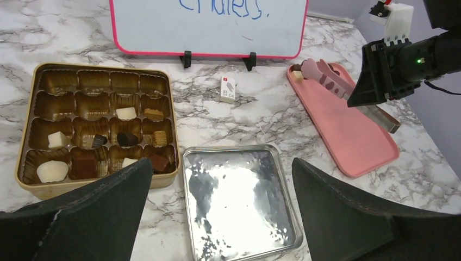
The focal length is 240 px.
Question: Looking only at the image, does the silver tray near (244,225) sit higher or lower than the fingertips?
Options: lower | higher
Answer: lower

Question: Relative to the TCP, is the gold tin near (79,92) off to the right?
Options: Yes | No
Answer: No

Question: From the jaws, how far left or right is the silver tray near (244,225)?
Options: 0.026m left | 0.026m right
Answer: 0.026m right

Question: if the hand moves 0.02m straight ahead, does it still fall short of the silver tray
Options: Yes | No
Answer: Yes

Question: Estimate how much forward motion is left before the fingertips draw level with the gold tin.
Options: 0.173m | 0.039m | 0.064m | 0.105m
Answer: 0.173m

